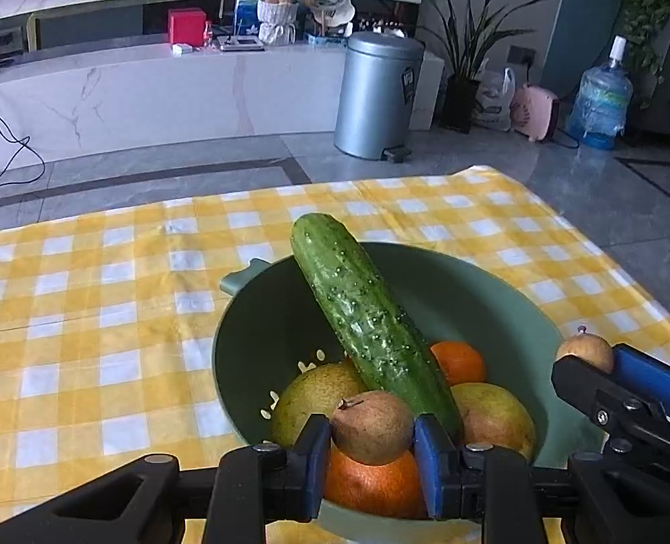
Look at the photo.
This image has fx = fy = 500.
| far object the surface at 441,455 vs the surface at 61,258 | The surface at 61,258 |
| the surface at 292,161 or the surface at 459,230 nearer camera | The surface at 459,230 |
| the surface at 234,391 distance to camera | 234 mm |
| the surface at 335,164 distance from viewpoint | 1571 mm |
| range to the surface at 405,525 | 172 mm |
